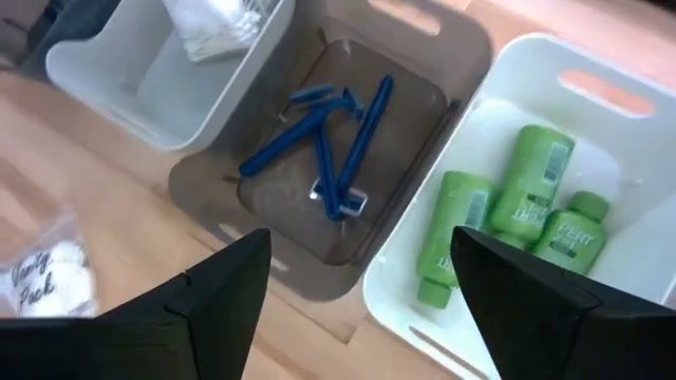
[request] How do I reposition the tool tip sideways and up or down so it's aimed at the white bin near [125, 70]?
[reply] Left: 19.8 centimetres / up: 4.8 centimetres
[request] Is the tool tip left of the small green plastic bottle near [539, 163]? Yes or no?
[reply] Yes
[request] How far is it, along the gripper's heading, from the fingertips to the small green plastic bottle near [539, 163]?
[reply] 13.5 centimetres
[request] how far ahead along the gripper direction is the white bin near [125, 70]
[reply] 22.3 centimetres
